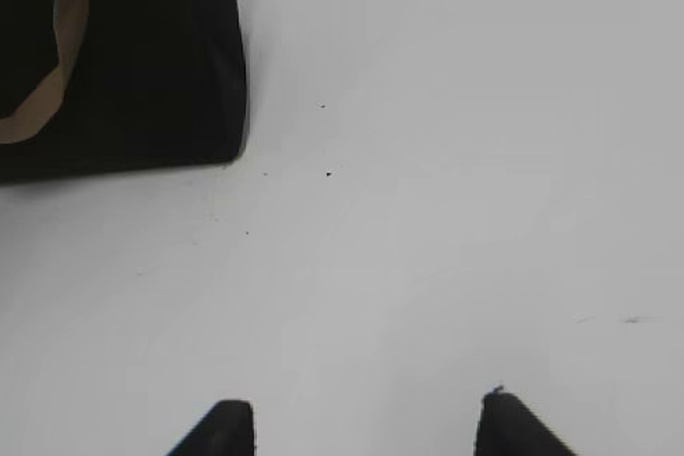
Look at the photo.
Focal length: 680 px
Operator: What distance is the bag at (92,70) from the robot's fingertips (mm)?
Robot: 351 millimetres.
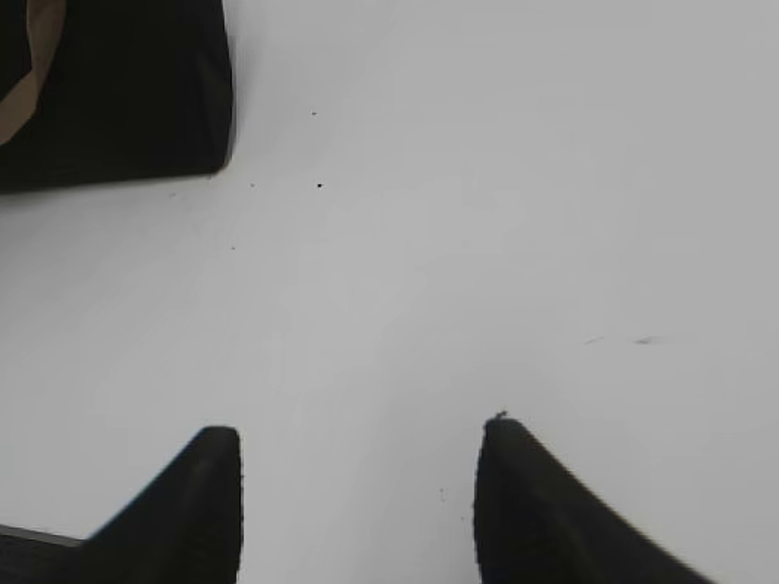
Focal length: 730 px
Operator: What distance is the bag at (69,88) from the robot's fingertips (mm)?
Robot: 353 millimetres.
